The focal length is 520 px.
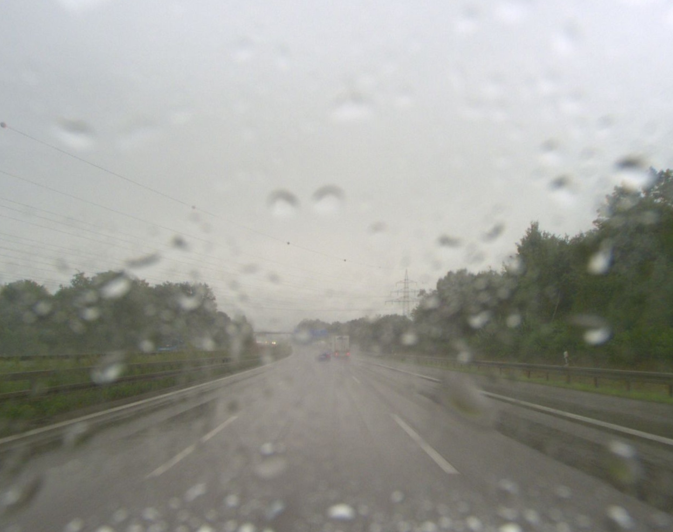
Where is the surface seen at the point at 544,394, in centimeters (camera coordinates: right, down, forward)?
(819, 509, 2026)

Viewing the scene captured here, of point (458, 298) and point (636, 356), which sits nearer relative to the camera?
point (636, 356)

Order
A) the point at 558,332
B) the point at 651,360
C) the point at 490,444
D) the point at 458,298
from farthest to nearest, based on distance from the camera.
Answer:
the point at 458,298 > the point at 558,332 > the point at 651,360 > the point at 490,444

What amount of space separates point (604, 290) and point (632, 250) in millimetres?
11748

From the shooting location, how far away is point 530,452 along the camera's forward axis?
7.19m

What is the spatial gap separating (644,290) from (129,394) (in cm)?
2535

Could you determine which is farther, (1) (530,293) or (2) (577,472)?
(1) (530,293)

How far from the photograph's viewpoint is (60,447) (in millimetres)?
12769

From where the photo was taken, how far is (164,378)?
21.6 meters

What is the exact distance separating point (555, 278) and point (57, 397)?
3575 cm

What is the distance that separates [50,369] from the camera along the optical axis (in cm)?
1322

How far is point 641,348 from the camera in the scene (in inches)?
922

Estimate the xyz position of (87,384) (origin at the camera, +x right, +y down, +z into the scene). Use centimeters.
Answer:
(-735, 350, 1483)

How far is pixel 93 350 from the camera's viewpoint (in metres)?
20.3

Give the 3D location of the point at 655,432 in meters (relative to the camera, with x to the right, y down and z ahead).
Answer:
(5.35, 2.79, 8.59)

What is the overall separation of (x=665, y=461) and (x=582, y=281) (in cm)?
3017

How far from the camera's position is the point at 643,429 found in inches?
353

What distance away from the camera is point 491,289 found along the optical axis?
52758 millimetres

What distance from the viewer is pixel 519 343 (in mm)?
37875

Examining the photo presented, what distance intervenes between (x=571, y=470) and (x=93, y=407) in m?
12.7

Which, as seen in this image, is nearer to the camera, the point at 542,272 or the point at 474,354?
the point at 542,272

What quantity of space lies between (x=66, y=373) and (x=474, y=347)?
39.7m

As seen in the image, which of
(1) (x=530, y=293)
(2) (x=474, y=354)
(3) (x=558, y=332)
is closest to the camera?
(3) (x=558, y=332)
